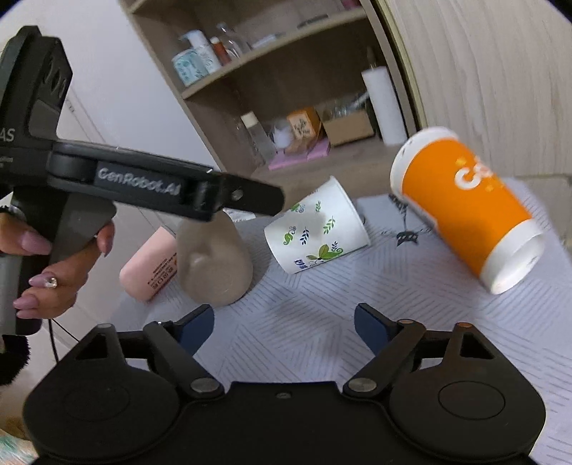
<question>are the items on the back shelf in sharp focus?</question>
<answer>no, they're blurry</answer>
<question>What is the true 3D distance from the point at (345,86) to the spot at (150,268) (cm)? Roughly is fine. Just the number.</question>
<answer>69</answer>
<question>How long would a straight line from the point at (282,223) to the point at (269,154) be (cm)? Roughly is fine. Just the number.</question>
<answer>60</answer>
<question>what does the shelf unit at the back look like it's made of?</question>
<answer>wood or wood-look board</answer>
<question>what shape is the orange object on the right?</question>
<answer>tapered cylinder, like a cup</answer>
